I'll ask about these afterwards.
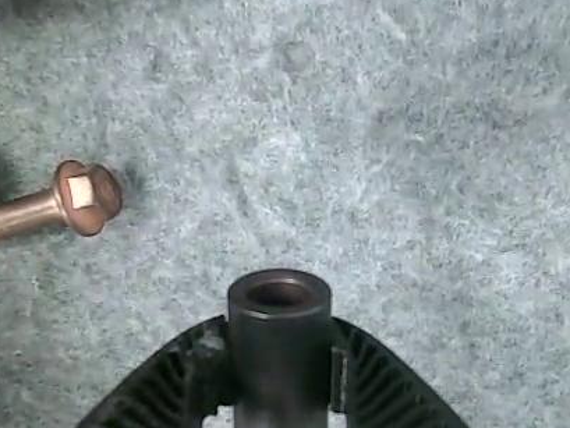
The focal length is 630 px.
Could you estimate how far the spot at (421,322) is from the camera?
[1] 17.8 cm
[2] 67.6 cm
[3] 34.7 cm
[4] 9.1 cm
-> 1
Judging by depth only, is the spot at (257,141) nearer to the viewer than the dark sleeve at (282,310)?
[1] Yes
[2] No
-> 2
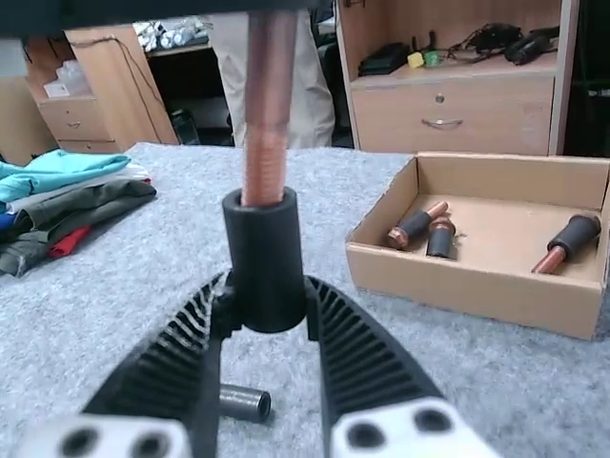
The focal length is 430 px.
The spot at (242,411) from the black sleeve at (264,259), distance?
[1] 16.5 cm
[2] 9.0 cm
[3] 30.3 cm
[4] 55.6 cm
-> 1
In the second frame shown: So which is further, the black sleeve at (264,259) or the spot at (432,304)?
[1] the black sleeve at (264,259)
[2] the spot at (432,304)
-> 2
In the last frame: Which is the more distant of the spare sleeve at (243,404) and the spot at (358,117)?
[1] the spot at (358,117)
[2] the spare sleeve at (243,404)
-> 1
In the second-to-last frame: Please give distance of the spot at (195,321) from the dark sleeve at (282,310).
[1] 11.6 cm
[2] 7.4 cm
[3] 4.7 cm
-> 2
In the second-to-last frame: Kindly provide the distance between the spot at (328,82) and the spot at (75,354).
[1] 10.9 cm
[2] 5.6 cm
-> 1
